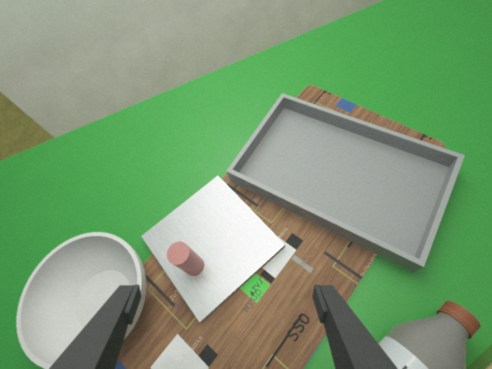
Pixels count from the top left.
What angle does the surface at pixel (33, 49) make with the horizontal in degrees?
90 degrees

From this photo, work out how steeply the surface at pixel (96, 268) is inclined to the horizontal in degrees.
33 degrees

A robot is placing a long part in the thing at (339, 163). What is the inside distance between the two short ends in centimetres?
22.9 cm

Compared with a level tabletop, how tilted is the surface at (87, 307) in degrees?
0 degrees

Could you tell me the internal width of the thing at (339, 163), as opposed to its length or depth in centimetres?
13.7 cm

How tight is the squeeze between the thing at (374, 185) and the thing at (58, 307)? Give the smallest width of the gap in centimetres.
14.3 cm

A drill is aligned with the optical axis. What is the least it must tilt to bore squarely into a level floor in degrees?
29 degrees

